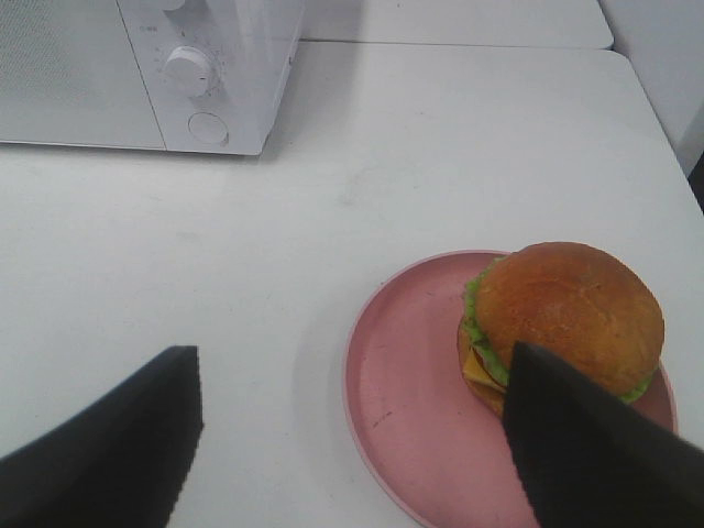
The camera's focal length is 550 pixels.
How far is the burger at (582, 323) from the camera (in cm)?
32.2
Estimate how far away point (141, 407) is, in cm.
9.0
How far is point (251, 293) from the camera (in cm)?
44.3
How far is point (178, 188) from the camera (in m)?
0.527
